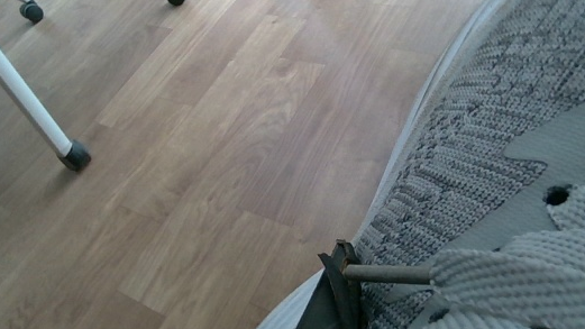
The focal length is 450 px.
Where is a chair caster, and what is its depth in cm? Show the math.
Pixel: (78, 157)
Endpoints: (68, 168), (84, 147)
Apparent span = √((84 - 68)² + (168 - 147)²) = 26 px
Actual span ≈ 5.1 cm
Depth = focal length · actual span / apparent span = 450 · 5.1 / 26 = 88.3 cm
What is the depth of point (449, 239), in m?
0.080
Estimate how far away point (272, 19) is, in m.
1.034
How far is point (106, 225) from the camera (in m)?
0.803
